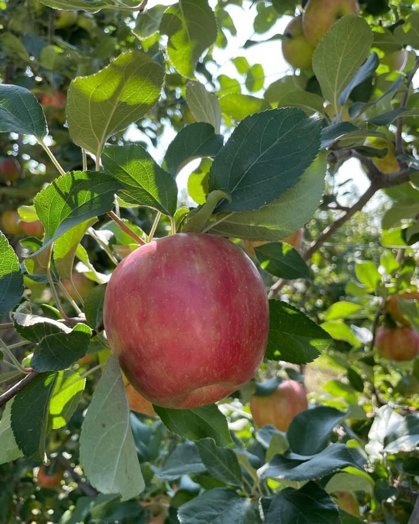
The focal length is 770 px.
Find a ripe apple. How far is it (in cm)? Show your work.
Location: (186, 319)
Edge pixels: (182, 233), (191, 406)
Size in pixels = sqrt((191 - 182)^2 + (406 - 233)^2) = 173 px
Actual size ≈ 8.2 cm
Distance = focal length * actual size / size in pixels = 770 * 8.2 / 173 = 36.5 cm
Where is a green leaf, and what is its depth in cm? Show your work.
Location: (110, 438)
Edge pixels: (109, 357), (122, 499)
Size in pixels = sqrt((122 - 109)^2 + (499 - 357)^2) = 143 px
Actual size ≈ 6.5 cm
Distance = focal length * actual size / size in pixels = 770 * 6.5 / 143 = 35.0 cm
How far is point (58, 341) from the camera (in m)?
0.358
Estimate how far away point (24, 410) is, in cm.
37.8
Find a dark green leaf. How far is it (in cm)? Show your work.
Location: (264, 156)
Edge pixels: (218, 206), (309, 118)
Size in pixels = sqrt((309 - 218)^2 + (206 - 118)^2) = 127 px
Actual size ≈ 6.1 cm
Distance = focal length * actual size / size in pixels = 770 * 6.1 / 127 = 37.0 cm
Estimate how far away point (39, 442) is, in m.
0.379
